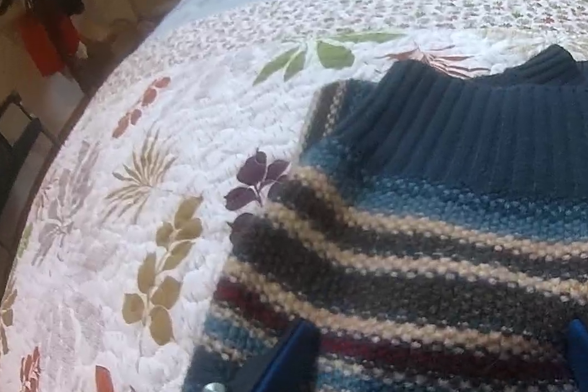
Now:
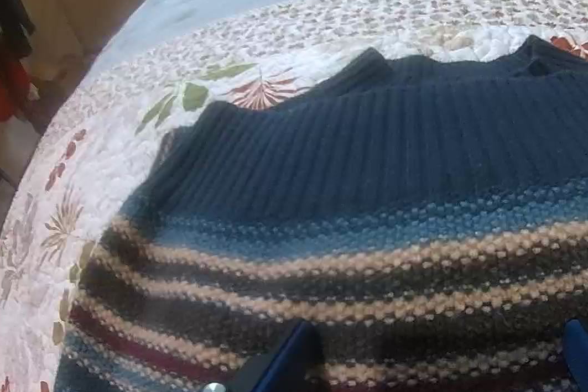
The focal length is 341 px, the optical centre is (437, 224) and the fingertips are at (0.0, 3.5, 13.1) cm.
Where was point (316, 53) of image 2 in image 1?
[474, 37]
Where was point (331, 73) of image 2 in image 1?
[506, 60]
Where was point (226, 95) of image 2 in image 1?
[381, 59]
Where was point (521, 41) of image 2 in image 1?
out of view
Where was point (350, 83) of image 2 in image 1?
[546, 74]
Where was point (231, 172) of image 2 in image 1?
[445, 138]
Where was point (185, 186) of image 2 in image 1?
[390, 144]
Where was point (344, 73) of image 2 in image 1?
[536, 64]
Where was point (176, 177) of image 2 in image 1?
[375, 133]
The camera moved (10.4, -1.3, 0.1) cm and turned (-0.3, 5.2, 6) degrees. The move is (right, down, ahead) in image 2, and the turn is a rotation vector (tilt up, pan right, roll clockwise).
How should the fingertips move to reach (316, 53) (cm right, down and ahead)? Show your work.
Match in image 1: (474, 37)
Lens distortion: too large to triangulate
Depth ≈ 27.3 cm
Right of the camera ≈ -11.3 cm
Down from the camera ≈ -15.9 cm
From the fingertips = (right, down, depth) − fingertips = (-11.3, -15.9, 27.3) − (0.0, 3.5, 13.1) = (-11.3, -19.4, 14.2) cm
Is that point where the fingertips would close? no
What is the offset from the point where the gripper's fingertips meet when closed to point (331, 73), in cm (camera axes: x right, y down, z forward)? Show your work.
Match in image 1: (506, 60)
Lens distortion: too large to triangulate
Depth ≈ 24.5 cm
Right of the camera ≈ -8.6 cm
Down from the camera ≈ -12.1 cm
From the fingertips = (right, down, depth) − fingertips = (-8.6, -12.1, 24.5) − (0.0, 3.5, 13.1) = (-8.6, -15.6, 11.4) cm
Is that point where the fingertips would close? no
